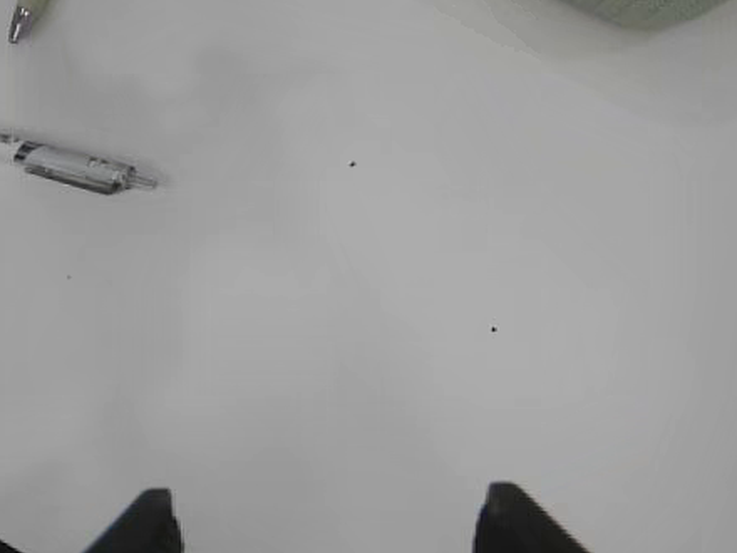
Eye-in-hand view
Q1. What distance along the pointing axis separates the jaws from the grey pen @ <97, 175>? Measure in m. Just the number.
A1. 0.28

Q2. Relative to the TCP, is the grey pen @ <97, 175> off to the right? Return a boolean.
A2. False

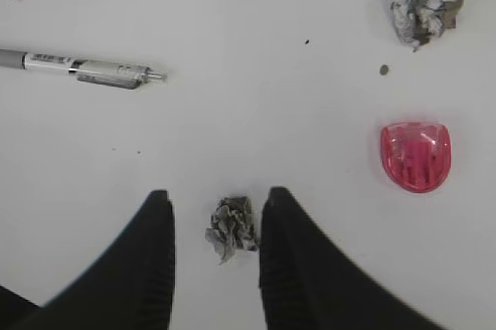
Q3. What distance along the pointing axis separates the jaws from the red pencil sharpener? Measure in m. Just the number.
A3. 0.15

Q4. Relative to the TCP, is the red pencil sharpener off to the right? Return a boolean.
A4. True

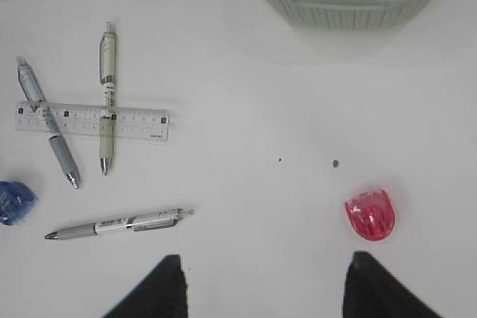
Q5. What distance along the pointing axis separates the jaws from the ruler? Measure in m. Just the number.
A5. 0.33

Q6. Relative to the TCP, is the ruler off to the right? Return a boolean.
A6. False

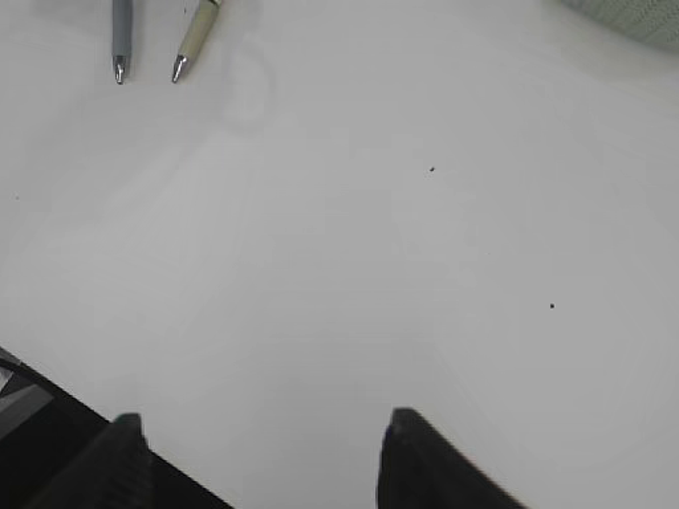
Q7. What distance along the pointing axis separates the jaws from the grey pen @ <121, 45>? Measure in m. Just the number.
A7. 0.35

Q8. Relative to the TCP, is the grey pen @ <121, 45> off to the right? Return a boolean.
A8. False

